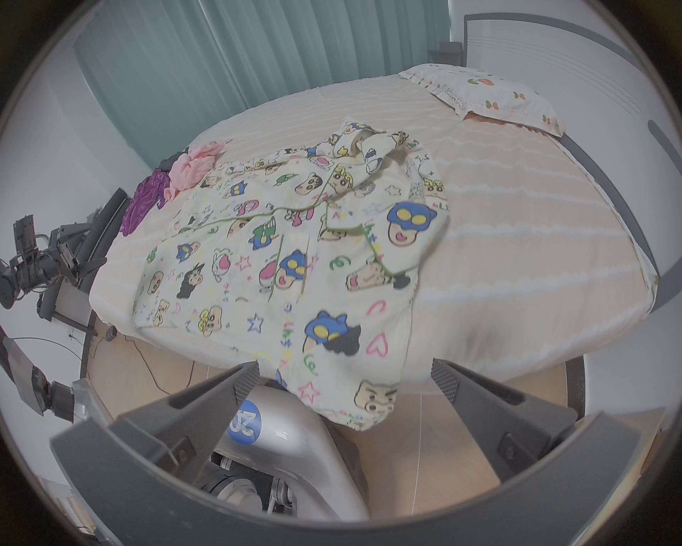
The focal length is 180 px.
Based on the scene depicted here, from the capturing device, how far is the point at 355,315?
16.4 cm

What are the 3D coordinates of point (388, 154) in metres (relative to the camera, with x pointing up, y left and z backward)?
(0.195, -0.078, -0.265)

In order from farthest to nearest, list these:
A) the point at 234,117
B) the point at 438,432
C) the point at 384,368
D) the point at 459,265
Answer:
the point at 234,117 > the point at 438,432 > the point at 459,265 > the point at 384,368

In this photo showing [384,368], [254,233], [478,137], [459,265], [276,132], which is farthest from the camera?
[276,132]

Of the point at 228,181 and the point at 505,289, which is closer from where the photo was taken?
the point at 505,289

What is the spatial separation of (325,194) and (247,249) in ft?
0.449

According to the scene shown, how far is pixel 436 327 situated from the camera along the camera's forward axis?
0.158 m

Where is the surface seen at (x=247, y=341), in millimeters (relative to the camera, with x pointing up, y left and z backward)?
(-77, 106, -188)

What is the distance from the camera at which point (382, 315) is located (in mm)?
165

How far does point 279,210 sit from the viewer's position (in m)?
0.263

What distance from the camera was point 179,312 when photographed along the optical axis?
22.6 cm

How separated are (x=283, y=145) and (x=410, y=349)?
1.678 feet

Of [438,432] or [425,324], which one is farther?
[438,432]

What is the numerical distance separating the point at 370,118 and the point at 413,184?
32.1 cm

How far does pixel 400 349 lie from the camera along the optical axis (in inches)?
6.10

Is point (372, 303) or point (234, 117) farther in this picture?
point (234, 117)

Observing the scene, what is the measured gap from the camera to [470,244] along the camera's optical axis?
0.603 feet

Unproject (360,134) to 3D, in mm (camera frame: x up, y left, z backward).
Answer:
(243, -35, -274)

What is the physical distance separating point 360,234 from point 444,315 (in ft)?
0.392

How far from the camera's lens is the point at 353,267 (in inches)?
7.08

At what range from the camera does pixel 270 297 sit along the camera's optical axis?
0.651ft

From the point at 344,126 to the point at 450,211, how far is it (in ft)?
0.845

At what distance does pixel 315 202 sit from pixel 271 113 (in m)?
0.834
